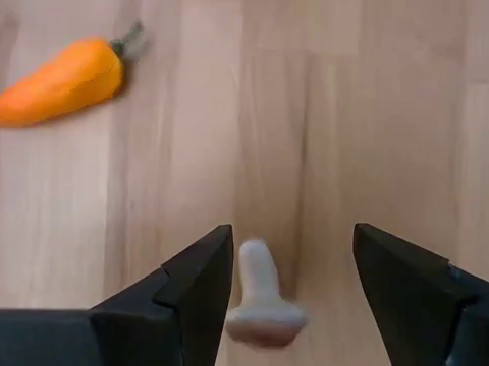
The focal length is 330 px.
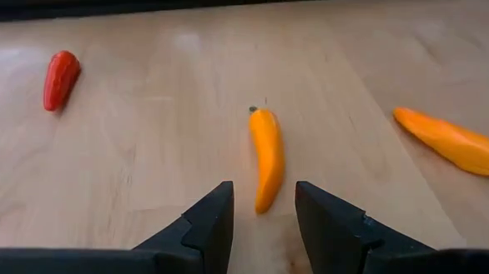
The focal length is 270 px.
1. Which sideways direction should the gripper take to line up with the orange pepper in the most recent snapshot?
right
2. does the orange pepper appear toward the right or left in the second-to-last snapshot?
left
